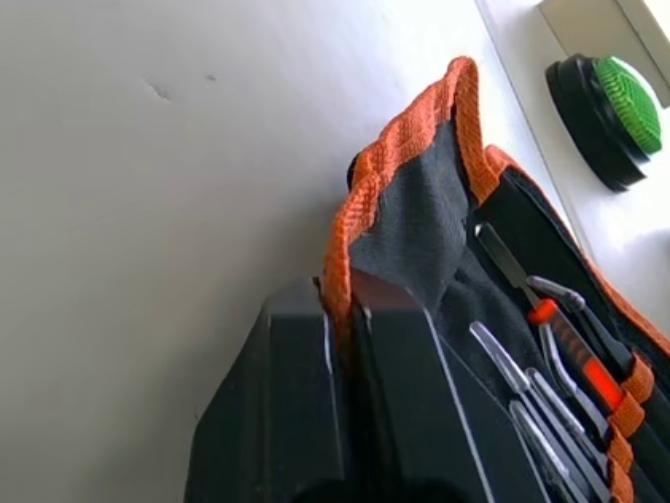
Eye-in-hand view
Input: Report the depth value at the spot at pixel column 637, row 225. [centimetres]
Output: 39.2 centimetres.
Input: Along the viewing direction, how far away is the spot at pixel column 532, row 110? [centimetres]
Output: 33.6 centimetres.
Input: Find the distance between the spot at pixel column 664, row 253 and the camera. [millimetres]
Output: 406 millimetres.
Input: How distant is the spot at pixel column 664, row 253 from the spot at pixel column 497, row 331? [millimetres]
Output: 273 millimetres.
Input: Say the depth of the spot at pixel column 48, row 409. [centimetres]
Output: 8.4 centimetres.
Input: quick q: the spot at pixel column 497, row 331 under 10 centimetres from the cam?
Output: No.
